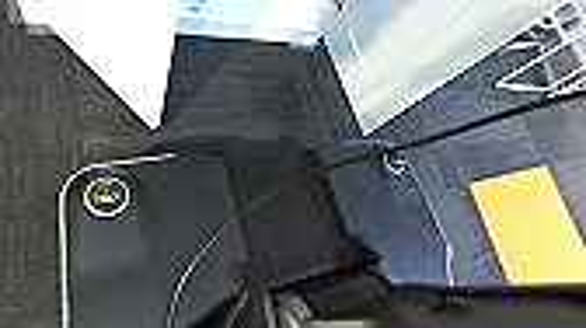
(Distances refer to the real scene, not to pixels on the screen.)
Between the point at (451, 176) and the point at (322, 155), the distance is 0.80m.
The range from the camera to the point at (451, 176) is 1.19m.
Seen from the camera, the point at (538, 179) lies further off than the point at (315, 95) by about 0.36m.
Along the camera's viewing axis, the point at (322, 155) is 0.62m out.
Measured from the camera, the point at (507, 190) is 1.27m away.
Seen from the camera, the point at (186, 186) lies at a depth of 0.48m.
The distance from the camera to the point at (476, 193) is 1.19m.
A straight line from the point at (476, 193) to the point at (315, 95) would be 0.73m long.
